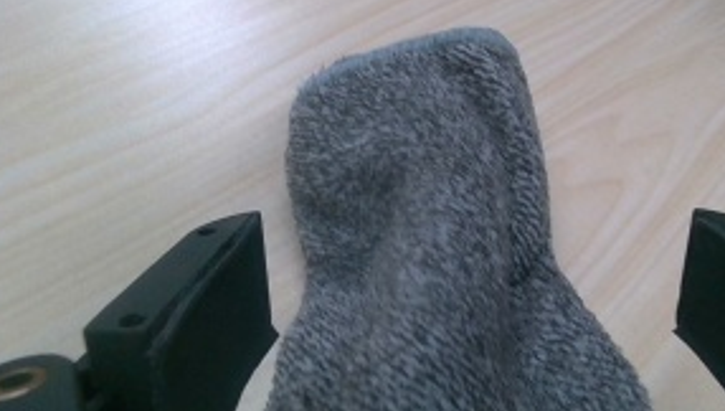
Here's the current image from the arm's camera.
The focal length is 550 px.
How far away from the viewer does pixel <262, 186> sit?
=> About 19.7 centimeters
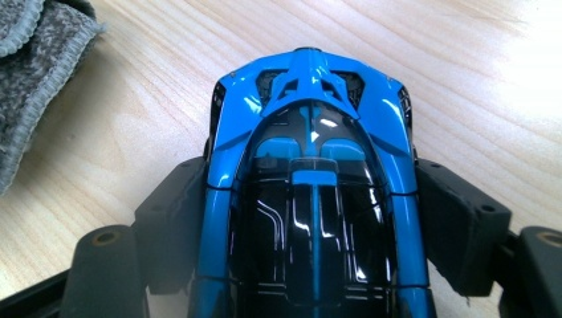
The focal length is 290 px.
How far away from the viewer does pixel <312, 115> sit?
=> About 8.2 centimeters
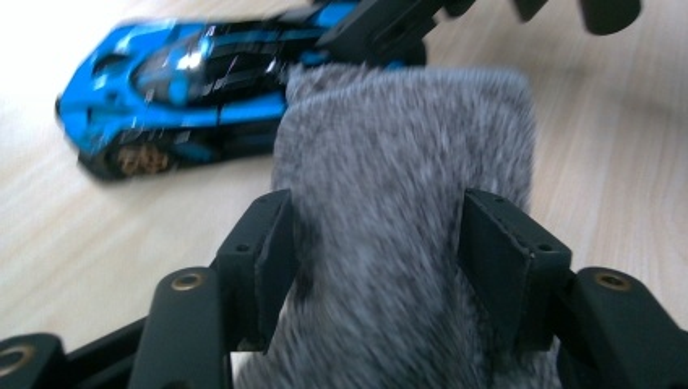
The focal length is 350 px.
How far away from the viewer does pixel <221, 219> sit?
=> About 13.9 centimeters
